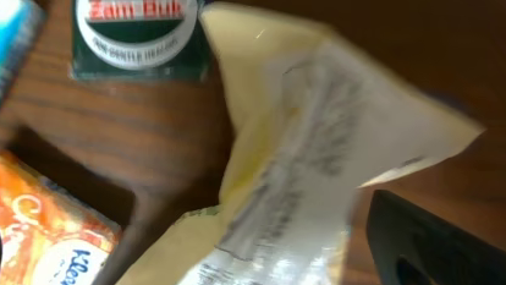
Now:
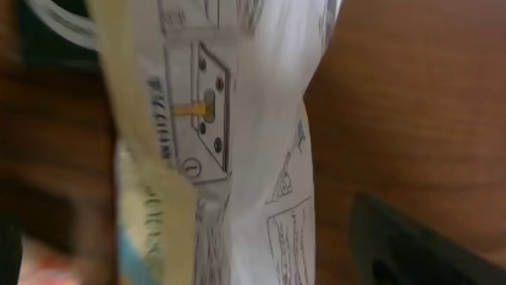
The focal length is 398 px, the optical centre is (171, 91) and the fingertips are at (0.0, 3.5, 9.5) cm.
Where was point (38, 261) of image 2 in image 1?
[85, 222]
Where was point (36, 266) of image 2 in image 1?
[82, 225]
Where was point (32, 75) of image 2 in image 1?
[98, 88]
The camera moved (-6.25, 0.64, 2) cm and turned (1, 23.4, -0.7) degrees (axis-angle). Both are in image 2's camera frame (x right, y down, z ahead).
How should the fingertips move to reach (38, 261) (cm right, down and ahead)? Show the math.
Same point in image 1: (85, 222)
Lens distortion: small
Corrected for the turn = (85, 222) rotated by (-1, -23.4, 0.7) degrees = (-117, 255)
Parallax in x = -117 - 38 = -155 px
Pixels from centre = -117 - 171 = -288 px
Depth = (focal length × move right - pixels from centre × move ahead) / parallax = (398 × (-6.25) - (-288) × 2) / (-155) = (-2487.5 - (-576)) / (-155) = -1911.5 / (-155) = 12.3 cm
Right of the camera = (x - centre x) × depth / focal length = (38 - 171) × 12.3 / 398 = -4.1 cm
Down from the camera = (y - centre y) × depth / focal length = (261 - 91) × 12.3 / 398 = 5.3 cm
Offset = (right, down, depth) - fingertips = (-4.1, 5.3, 12.3) - (0.0, 3.5, 9.5) = (-4.1, 1.8, 2.8) cm
Between the fingers? no
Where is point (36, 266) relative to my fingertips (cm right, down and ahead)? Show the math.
Same point in image 1: (82, 225)
Lens distortion: small
Corrected for the turn = (82, 225) rotated by (-1, -23.4, 0.7) degrees = (-122, 259)
Parallax in x = -122 - 36 = -158 px
Pixels from centre = -122 - 171 = -293 px
Depth = (focal length × move right - pixels from centre × move ahead) / parallax = (398 × (-6.25) - (-293) × 2) / (-158) = (-2487.5 - (-586)) / (-158) = -1901.5 / (-158) = 12.0 cm
Right of the camera = (x - centre x) × depth / focal length = (36 - 171) × 12.0 / 398 = -4.1 cm
Down from the camera = (y - centre y) × depth / focal length = (266 - 91) × 12.0 / 398 = 5.3 cm
Offset = (right, down, depth) - fingertips = (-4.1, 5.3, 12.0) - (0.0, 3.5, 9.5) = (-4.1, 1.8, 2.5) cm
Between the fingers? no
